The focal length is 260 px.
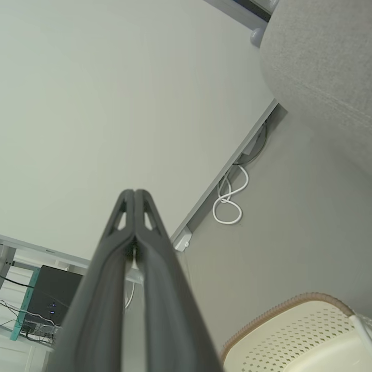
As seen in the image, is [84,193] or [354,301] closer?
[354,301]

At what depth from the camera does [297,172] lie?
725mm

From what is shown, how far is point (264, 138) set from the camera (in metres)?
0.874

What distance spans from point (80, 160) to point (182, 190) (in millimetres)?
361

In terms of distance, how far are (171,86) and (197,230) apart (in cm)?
56.4

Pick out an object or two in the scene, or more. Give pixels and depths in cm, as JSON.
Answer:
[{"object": "basket", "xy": [319, 335], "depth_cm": 48.1}]

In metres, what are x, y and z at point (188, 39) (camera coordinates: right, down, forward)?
(0.007, -0.370, 0.638)

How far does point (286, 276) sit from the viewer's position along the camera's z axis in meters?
0.641

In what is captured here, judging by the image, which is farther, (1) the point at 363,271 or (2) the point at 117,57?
(2) the point at 117,57

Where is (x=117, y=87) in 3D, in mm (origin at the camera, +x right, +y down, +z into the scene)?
(-186, -268, 661)

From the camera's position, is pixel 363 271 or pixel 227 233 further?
pixel 227 233

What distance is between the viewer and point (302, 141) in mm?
747

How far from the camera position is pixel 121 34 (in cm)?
59.5

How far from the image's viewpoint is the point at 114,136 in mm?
736

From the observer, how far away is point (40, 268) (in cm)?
197.0

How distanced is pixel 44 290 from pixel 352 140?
2183 mm

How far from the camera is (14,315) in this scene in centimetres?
153.3

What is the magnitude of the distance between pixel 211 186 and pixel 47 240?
663 millimetres
